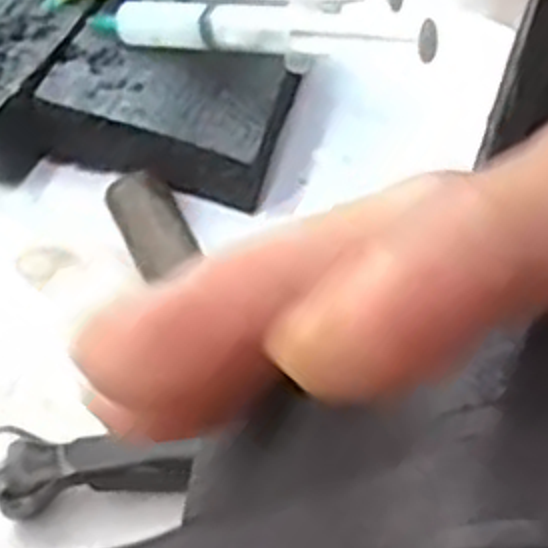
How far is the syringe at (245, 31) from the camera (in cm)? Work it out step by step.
Edges: (96, 18), (439, 38)
True span ~ 12.7 cm
Span in the image = sqrt((439 - 96)**2 + (38 - 18)**2) = 344 px
Focal length ~ 1120 px
Depth = focal length * true span / span in the image = 1120 * 12.7 / 344 = 41.3 cm
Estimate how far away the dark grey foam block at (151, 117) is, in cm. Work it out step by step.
Edges: (39, 81), (277, 146)
True span ~ 9.6 cm
Span in the image = sqrt((277 - 39)**2 + (146 - 81)**2) = 247 px
Depth = focal length * true span / span in the image = 1120 * 9.6 / 247 = 43.5 cm
